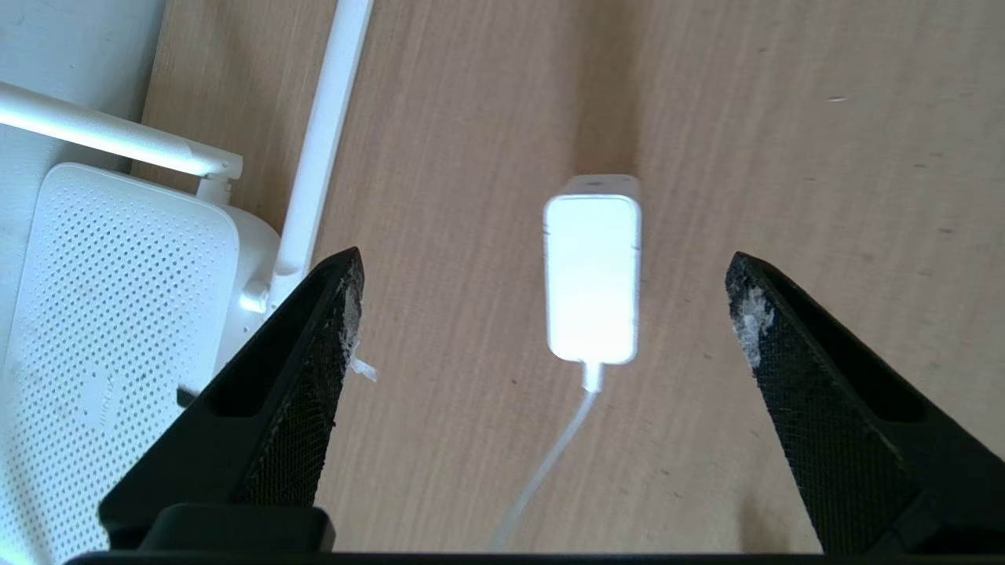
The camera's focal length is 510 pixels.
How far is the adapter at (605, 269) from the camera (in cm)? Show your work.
Actual span: about 3.2 cm
Endpoints: (545, 269), (640, 269)
Span in the image = 640 - 545 = 95 px
Distance from the camera = focal length * actual span / span in the image = 510 * 3.2 / 95 = 17.2 cm
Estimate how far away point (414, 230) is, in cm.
27.3
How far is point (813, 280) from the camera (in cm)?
21.8
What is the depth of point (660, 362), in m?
0.235
